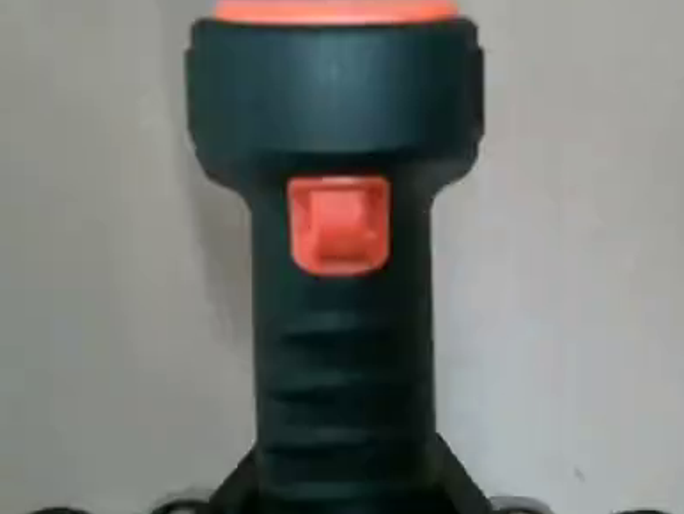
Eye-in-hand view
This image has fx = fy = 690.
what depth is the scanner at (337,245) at 9.9 cm
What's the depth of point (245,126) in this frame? 9.7 cm
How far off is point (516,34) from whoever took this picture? 22.7 cm
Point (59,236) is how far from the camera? 26.2 cm
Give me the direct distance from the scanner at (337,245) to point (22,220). 19.9 cm
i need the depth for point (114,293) 26.9 cm
